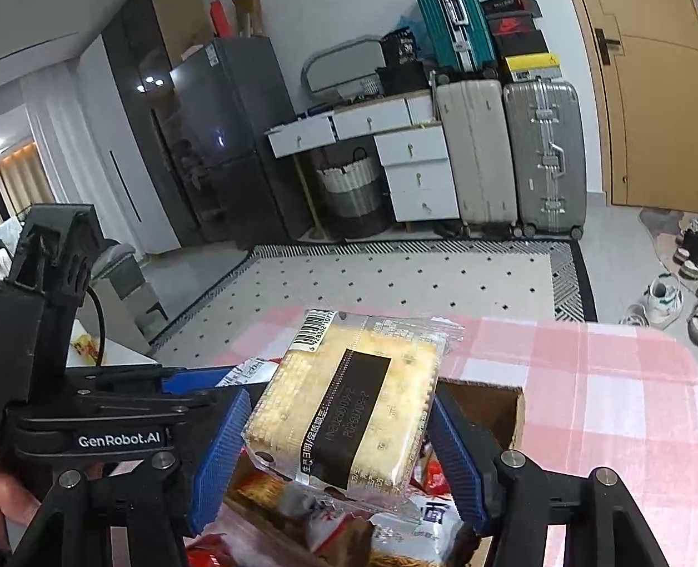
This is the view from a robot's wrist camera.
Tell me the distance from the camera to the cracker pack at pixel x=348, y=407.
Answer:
about 0.10 m
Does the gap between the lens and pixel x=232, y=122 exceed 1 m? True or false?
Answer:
true
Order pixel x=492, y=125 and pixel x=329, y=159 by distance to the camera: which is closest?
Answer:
pixel x=492, y=125
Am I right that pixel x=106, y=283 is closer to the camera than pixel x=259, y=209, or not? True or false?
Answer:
true
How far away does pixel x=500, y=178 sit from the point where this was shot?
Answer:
about 1.68 m
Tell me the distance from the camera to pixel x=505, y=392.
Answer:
about 0.24 m
